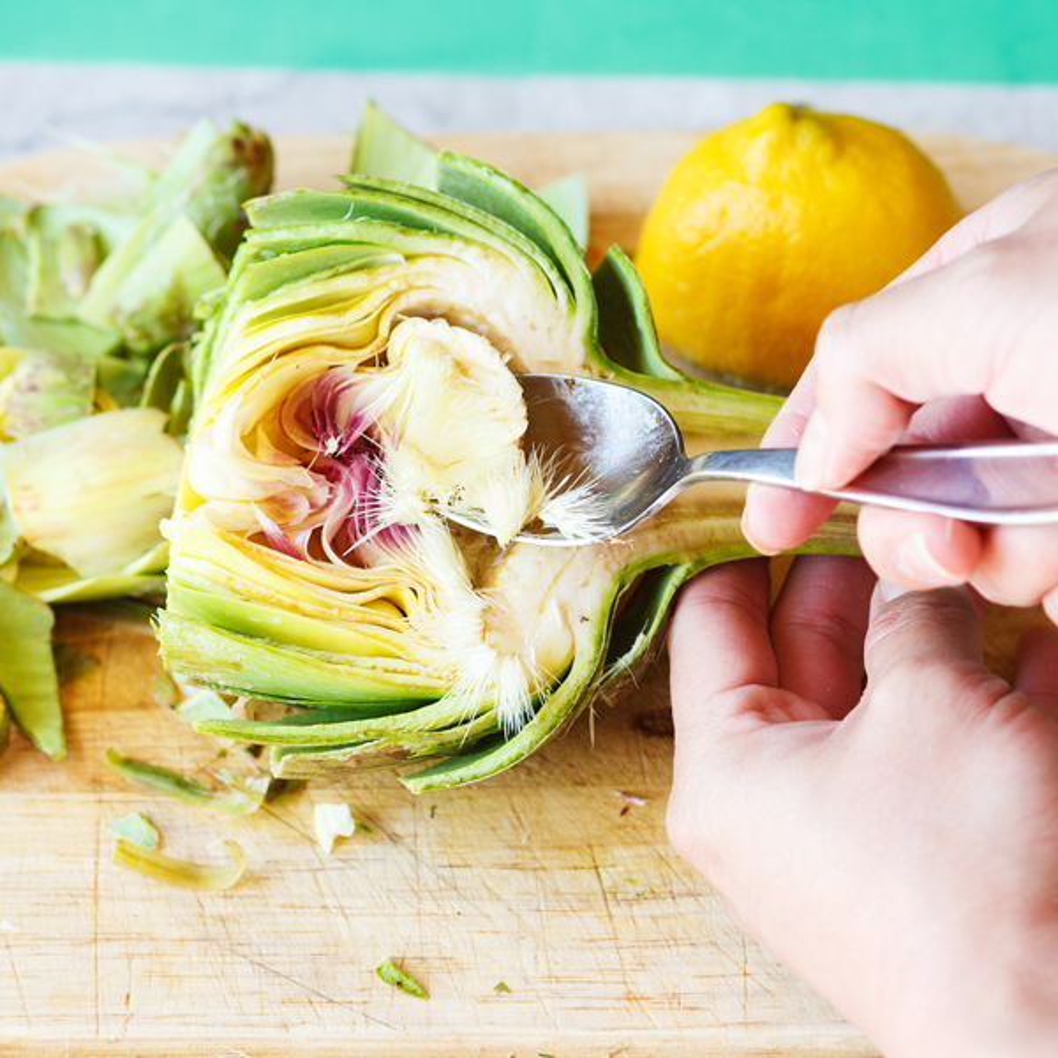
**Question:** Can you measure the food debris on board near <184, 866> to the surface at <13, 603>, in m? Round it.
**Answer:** about 0.06 metres

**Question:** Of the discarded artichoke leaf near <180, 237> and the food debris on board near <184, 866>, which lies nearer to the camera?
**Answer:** the food debris on board

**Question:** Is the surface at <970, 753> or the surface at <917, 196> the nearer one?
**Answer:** the surface at <970, 753>

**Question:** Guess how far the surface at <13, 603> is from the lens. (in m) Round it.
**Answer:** about 0.30 metres

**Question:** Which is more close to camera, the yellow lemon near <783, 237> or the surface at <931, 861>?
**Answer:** the surface at <931, 861>

